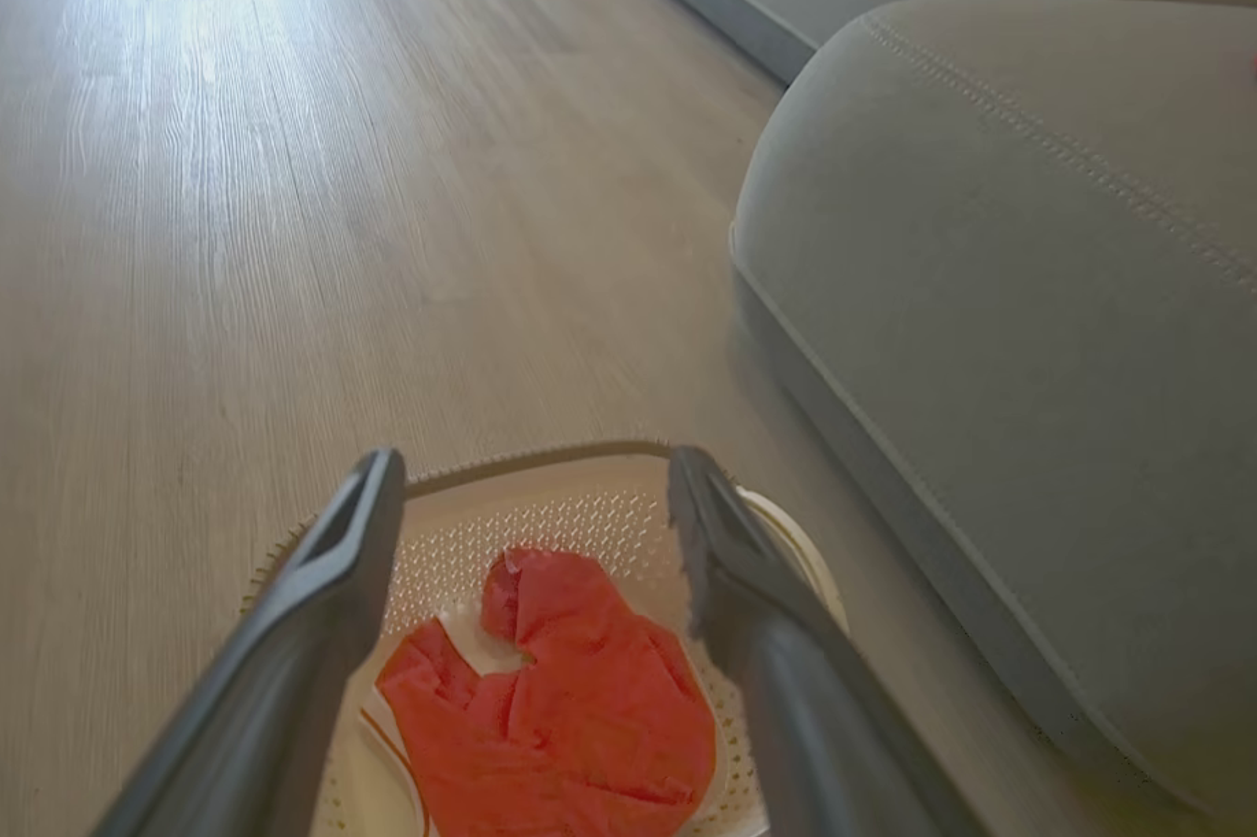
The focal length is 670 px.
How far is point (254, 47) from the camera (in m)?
1.08
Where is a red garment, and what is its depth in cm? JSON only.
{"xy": [561, 736], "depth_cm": 39.6}
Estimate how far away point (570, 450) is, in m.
0.41
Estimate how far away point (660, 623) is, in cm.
47.1
